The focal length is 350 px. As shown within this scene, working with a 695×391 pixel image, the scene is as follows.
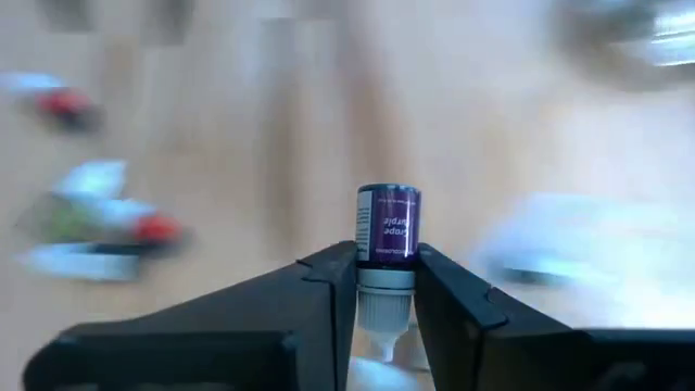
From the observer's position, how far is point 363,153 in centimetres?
22.6

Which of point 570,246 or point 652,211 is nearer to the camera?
point 570,246

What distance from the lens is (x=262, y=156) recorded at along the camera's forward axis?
21.5cm

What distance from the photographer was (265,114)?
0.738 ft

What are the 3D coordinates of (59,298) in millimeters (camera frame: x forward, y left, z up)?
(172, 146, -49)

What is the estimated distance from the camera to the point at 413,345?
7.44 inches

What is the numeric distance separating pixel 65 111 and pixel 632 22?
1.299ft

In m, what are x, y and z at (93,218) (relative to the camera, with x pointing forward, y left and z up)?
(0.183, 0.137, -0.011)

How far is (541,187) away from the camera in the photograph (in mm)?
239

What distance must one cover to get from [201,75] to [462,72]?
0.603 feet

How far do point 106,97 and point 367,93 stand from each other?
0.16 meters

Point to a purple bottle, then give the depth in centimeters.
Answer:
(388, 222), 9.3 centimeters

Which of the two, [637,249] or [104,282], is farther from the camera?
[637,249]

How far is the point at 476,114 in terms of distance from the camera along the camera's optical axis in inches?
9.93

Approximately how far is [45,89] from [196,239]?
131mm

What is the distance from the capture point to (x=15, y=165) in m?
0.19

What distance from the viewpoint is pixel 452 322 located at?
7.2cm

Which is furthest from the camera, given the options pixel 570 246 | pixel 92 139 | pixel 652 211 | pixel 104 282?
pixel 652 211
